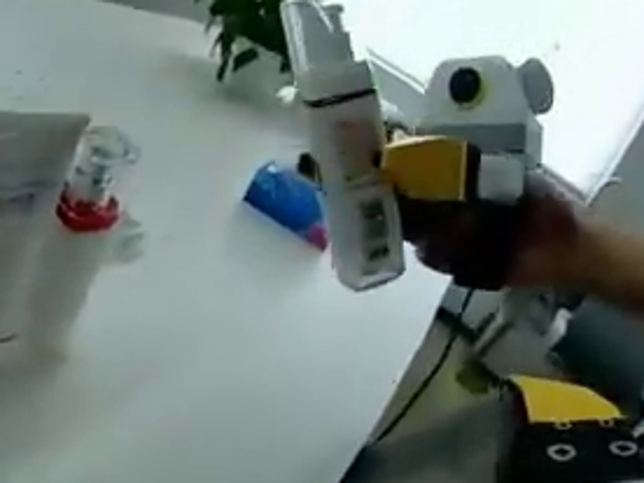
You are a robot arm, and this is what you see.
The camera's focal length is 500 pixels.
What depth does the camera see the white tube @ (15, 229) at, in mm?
211 millimetres
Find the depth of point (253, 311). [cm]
48.2 centimetres
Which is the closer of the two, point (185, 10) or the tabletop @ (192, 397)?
the tabletop @ (192, 397)
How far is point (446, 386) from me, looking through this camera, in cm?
208.4 centimetres
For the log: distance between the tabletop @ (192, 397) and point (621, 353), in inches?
71.3 inches
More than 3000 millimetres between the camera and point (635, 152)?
no
